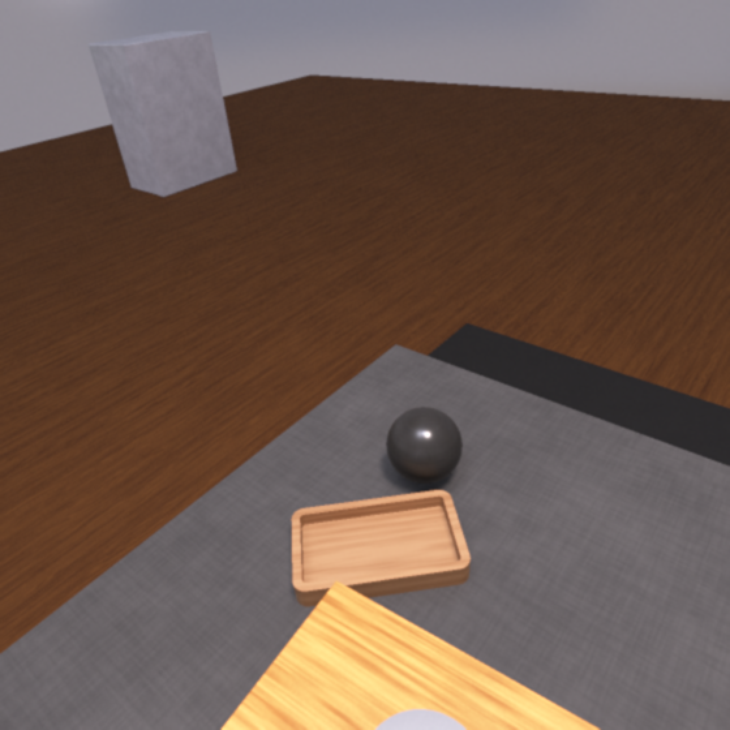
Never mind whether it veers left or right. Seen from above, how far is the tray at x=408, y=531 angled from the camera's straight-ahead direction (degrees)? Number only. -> 86
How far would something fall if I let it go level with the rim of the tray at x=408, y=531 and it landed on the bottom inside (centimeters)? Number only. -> 0.8
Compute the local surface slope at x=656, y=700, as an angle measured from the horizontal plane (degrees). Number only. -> 0
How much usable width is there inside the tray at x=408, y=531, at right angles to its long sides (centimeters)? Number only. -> 4.1
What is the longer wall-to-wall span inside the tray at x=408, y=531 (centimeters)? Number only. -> 7.6
